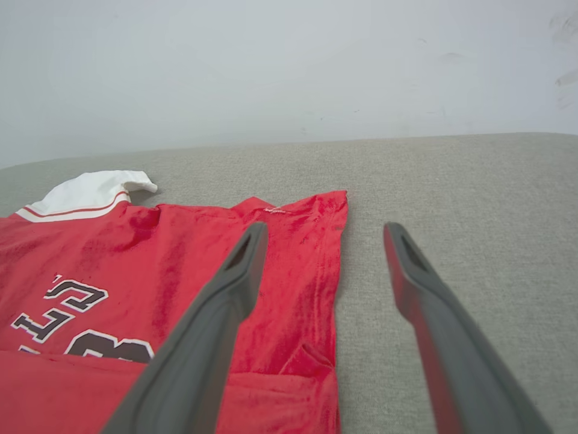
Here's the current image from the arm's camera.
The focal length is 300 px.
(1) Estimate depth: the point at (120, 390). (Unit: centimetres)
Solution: About 20.3 cm.
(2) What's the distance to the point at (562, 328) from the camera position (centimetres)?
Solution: Somewhere near 17.9 cm.
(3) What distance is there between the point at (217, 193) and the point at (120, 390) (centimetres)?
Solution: About 21.9 cm apart.
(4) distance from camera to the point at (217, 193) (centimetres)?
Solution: Its depth is about 36.7 cm.
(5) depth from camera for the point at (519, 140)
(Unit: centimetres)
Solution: The depth is 36.3 cm.
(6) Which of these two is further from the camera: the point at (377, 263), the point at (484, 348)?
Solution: Looks like the point at (377, 263).
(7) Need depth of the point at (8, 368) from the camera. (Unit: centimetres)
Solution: Somewhere near 22.6 cm.
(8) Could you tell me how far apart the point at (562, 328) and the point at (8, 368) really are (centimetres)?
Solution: 39.5 cm or so.
